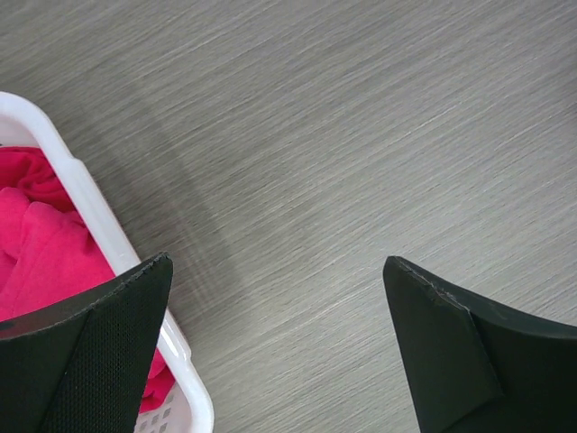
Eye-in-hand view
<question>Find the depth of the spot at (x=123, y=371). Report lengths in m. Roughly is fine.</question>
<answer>0.10 metres</answer>
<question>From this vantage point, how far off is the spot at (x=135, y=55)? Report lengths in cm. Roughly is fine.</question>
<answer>31 centimetres</answer>
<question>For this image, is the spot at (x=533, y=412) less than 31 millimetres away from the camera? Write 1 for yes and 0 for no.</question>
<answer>0</answer>
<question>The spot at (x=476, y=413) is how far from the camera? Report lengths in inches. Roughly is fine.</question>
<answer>3 inches</answer>
